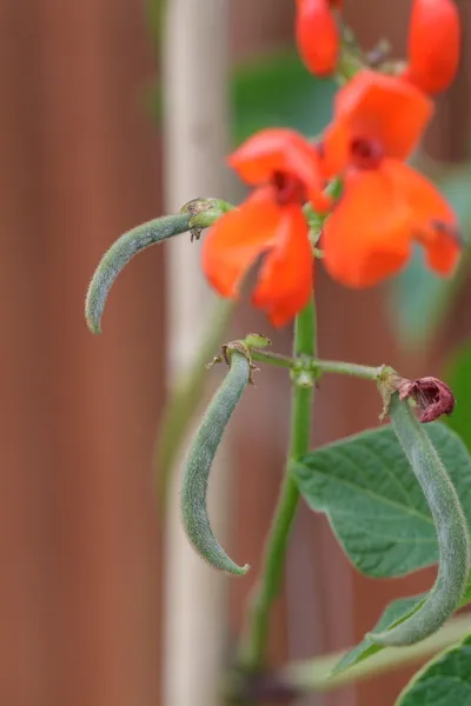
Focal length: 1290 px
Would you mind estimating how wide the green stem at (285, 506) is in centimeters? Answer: 0.3 cm.
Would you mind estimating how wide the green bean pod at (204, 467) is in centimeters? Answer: 0.3 cm.
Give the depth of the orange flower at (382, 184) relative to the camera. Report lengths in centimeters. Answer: 16.4 cm.
